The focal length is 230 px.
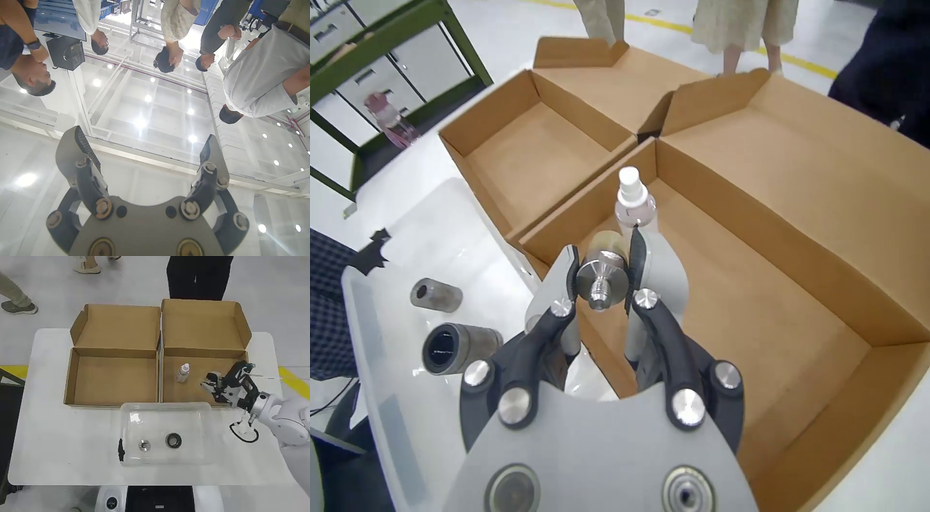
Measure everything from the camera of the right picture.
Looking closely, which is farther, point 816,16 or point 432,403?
point 816,16

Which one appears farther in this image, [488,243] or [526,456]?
[488,243]

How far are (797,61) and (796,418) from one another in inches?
76.19

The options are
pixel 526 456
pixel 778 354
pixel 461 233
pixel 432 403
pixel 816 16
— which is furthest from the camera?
pixel 816 16

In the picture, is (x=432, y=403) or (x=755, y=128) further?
(x=755, y=128)

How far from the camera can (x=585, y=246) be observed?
1.038 ft

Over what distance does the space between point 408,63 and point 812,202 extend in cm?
210.5

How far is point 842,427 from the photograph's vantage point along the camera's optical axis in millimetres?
157

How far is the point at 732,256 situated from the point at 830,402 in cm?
16.5

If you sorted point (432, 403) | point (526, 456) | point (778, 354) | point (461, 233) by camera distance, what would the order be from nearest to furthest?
point (526, 456)
point (778, 354)
point (432, 403)
point (461, 233)

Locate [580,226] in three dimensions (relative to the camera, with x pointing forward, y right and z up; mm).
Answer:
(300, -40, 27)

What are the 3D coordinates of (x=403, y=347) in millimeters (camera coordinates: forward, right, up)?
(313, -293, -143)

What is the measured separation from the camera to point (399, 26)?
53.7cm

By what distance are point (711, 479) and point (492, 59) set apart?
293.7cm

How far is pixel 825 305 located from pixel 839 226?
0.271 ft

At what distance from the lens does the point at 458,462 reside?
0.243 m

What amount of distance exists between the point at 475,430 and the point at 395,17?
129.9 centimetres

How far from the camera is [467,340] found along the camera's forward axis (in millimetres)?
234

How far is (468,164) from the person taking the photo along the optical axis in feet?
1.459

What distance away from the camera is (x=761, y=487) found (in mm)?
170

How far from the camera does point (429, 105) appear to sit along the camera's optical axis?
94.7 cm

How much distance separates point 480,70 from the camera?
27.81 inches

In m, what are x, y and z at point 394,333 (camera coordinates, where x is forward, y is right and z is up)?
(0.320, -0.313, -0.125)
